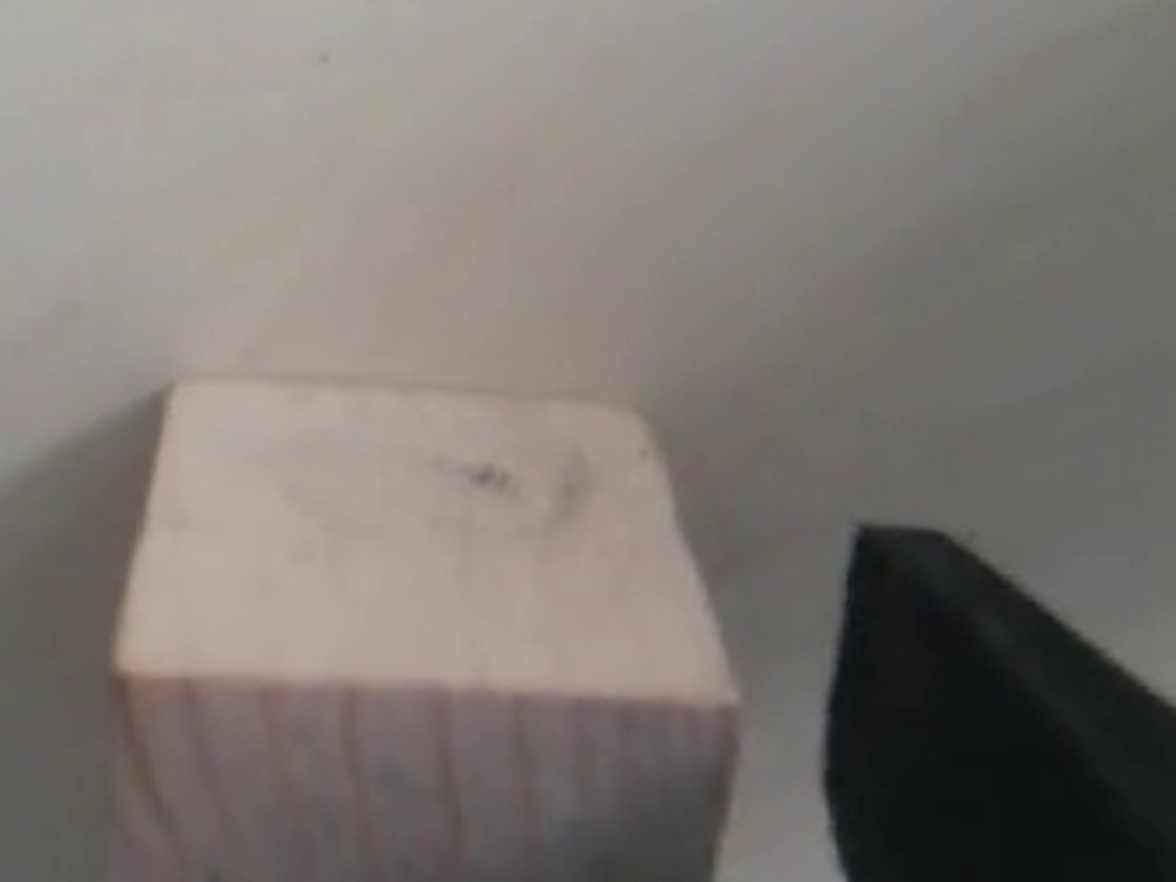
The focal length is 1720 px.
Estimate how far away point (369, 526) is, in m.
0.12
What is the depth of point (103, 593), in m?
0.15
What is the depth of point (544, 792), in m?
0.11
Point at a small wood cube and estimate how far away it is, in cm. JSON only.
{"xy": [428, 701], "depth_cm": 10.5}
